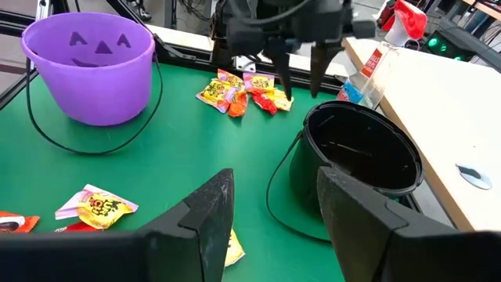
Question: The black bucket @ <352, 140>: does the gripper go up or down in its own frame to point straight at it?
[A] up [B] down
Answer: [B] down

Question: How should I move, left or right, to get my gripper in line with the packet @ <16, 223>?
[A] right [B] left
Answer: [B] left

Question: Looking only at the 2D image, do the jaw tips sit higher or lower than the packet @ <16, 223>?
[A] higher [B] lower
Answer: [A] higher

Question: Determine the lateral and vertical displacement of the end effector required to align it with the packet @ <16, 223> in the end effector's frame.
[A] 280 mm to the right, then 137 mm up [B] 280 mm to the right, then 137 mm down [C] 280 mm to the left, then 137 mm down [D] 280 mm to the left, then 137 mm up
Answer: [C] 280 mm to the left, then 137 mm down

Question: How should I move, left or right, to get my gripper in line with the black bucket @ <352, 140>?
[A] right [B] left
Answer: [A] right

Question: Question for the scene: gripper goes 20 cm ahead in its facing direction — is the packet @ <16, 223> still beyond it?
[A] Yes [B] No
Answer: [B] No

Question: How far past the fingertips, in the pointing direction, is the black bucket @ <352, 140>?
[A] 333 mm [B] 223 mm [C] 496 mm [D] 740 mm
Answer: [A] 333 mm

